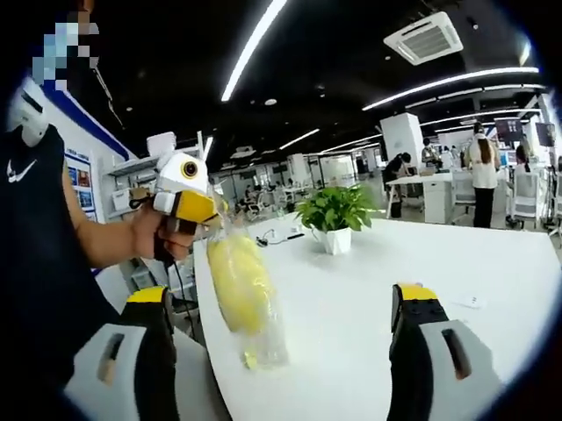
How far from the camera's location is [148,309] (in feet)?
0.21

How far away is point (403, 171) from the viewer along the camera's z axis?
10.989 feet

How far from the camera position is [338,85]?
2741 mm

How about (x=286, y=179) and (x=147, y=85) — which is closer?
(x=147, y=85)

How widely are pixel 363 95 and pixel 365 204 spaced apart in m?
3.59

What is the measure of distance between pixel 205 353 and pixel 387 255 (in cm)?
76.8

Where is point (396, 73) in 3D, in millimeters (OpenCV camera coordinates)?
(1992, -2348, 2120)

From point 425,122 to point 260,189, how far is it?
19.933ft

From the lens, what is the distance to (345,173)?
5.53m

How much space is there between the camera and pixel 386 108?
3931 mm

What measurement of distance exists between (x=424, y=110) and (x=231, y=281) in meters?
6.30

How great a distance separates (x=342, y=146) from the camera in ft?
18.01

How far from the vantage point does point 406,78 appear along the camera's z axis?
2226mm

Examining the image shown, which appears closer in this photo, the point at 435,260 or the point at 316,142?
the point at 435,260

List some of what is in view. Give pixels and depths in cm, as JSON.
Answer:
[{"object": "white table", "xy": [360, 303], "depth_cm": 46.4}, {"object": "potted green plant", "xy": [334, 213], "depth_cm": 75.5}, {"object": "yellow silicone block", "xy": [235, 281], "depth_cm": 10.0}]

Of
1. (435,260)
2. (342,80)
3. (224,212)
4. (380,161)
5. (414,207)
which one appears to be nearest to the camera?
(224,212)

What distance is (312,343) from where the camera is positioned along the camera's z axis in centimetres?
35.8

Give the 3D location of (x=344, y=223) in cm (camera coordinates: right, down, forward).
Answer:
(27.4, 6.9, 78.1)
